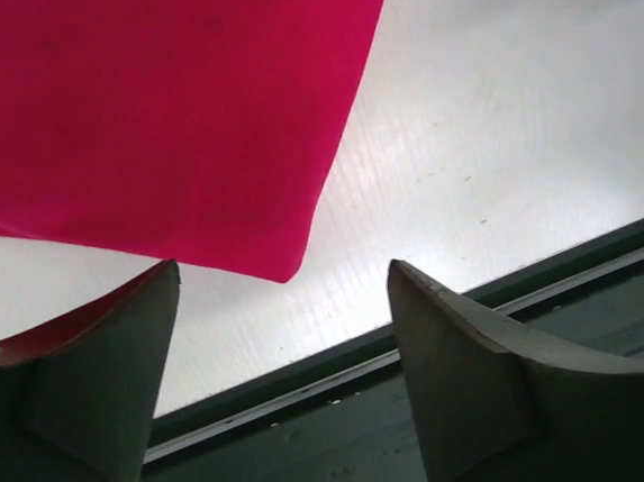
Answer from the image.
> To close the sideways distance to the dark rail seen at (397, 392), should the arm shift left or right as seen by the wrist camera?
Right
> To slide the shirt seen at (150, 89) away from the centre of the photo, which side of it should you push on, left or right?
Right
> If you had to nudge the dark rail seen at (397, 392) into the gripper's reach, which direction, left or right, in the camera frame would you nudge it?
Left
